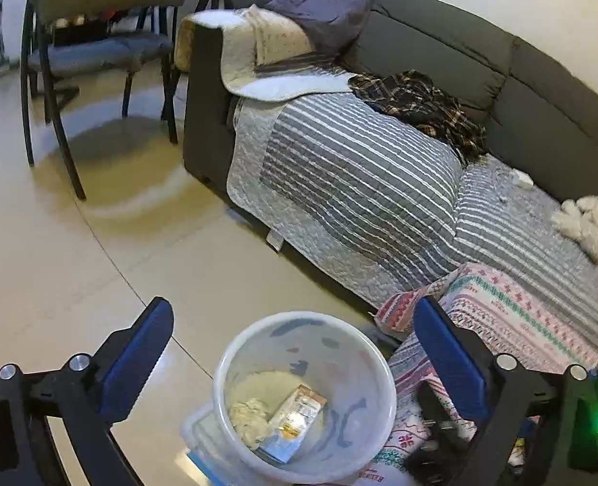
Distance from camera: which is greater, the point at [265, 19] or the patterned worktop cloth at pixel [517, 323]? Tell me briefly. That would be the point at [265, 19].
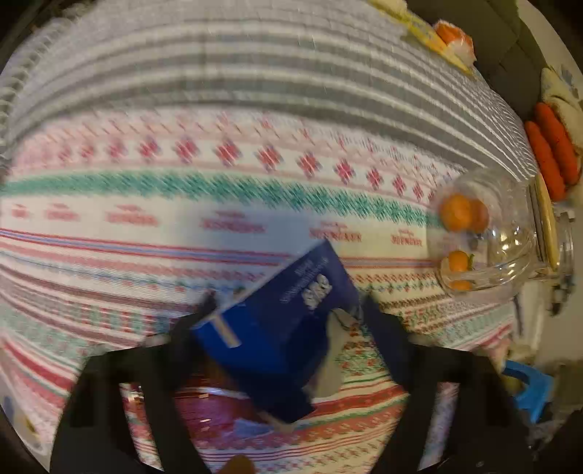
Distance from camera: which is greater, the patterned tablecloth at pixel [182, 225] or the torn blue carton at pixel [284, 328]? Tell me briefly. That would be the patterned tablecloth.
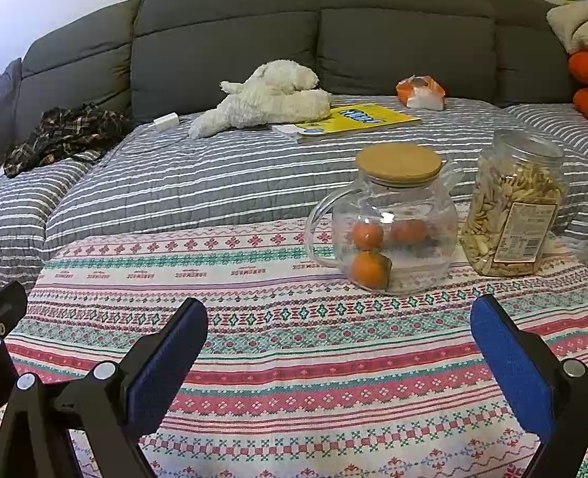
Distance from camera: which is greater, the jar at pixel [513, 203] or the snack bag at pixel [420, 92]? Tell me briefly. That would be the snack bag.
